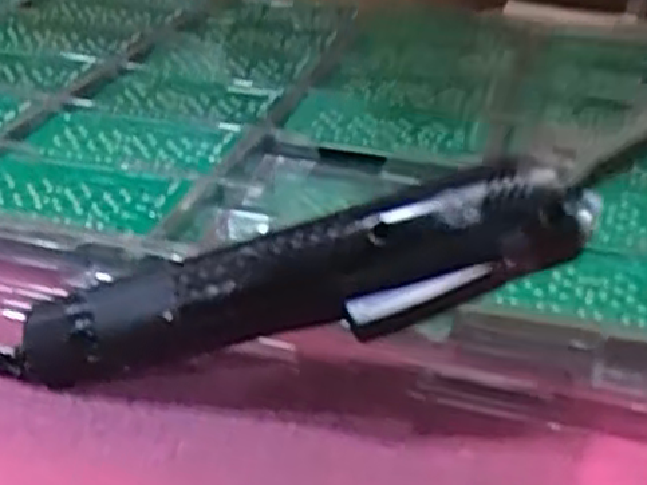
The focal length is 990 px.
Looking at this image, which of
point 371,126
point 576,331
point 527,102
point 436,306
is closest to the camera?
point 436,306

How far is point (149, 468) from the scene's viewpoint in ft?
1.08

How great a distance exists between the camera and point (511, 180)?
31.9 cm

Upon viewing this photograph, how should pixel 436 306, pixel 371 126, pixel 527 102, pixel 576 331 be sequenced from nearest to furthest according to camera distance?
pixel 436 306, pixel 576 331, pixel 371 126, pixel 527 102

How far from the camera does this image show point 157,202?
43.8cm

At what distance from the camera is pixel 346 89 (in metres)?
0.59

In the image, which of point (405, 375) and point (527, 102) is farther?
point (527, 102)

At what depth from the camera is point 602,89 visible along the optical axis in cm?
61.4

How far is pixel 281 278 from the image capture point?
33.9cm

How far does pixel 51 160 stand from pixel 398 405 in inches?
8.60

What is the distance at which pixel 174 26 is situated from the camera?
0.69m

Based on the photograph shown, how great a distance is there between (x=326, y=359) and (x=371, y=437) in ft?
0.15

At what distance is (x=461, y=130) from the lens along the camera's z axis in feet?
1.71

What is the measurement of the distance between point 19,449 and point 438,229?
0.521 ft

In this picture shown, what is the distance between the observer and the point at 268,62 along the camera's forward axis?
2.036 feet

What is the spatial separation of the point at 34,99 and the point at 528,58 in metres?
0.31

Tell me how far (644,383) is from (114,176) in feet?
0.82

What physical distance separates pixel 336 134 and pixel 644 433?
0.786ft

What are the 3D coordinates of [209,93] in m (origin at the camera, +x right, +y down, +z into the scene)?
(-0.066, -0.086, 0.580)

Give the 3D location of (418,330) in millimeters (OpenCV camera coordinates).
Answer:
(36, 33, 372)

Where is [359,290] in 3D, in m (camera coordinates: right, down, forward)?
(0.012, 0.016, 0.325)

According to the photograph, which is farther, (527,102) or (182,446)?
(527,102)
